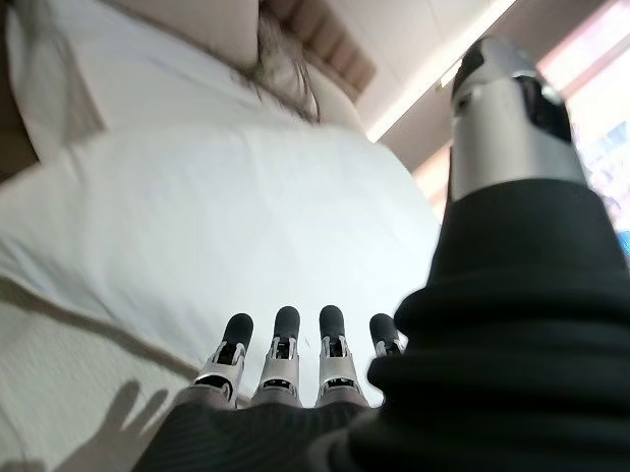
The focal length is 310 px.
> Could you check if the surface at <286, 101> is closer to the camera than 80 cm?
No.
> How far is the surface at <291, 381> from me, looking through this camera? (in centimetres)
9.0 cm.
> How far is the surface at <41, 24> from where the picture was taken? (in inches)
23.9 in.
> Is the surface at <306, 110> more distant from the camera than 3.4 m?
No.
